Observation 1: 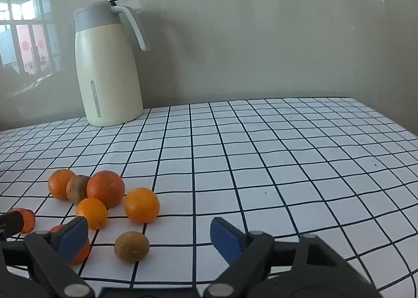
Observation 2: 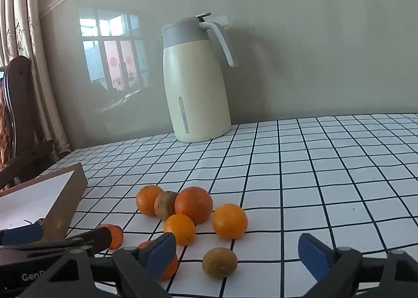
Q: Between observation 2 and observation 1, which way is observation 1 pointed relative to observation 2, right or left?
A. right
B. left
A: A
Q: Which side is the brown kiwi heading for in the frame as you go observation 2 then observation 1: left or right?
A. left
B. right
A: A
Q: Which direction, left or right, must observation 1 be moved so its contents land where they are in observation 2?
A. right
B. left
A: A
